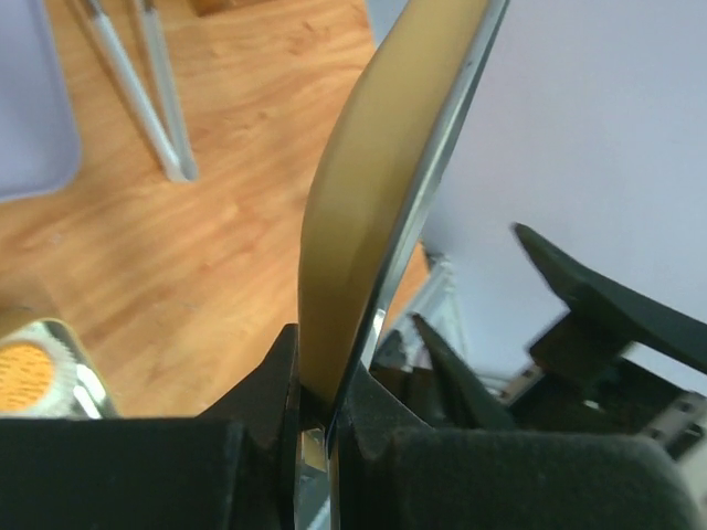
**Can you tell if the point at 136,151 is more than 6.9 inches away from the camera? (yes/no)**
yes

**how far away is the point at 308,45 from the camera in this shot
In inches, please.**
22.8 inches

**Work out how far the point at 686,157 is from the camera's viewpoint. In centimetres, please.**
64.0 centimetres

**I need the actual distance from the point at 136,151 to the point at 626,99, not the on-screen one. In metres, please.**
0.601 metres

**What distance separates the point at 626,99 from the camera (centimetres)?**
63.9 centimetres

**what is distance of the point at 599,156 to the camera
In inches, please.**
27.2 inches

